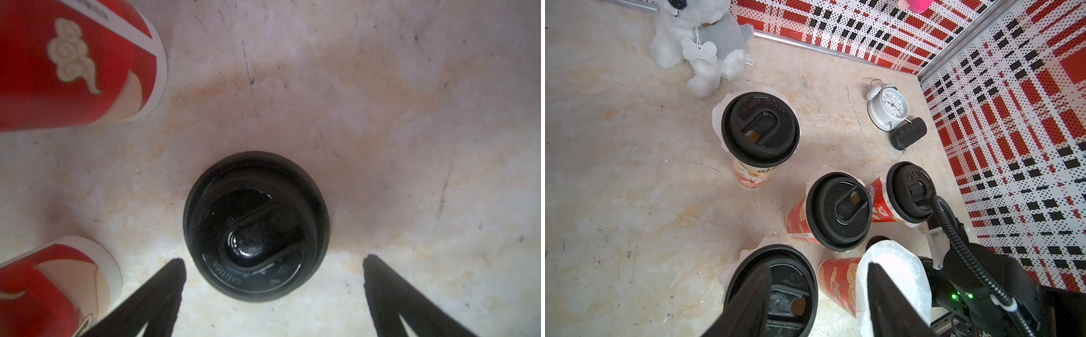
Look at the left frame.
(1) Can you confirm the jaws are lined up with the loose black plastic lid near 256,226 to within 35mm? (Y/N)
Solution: Y.
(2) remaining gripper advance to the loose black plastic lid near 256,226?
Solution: 0.7in.
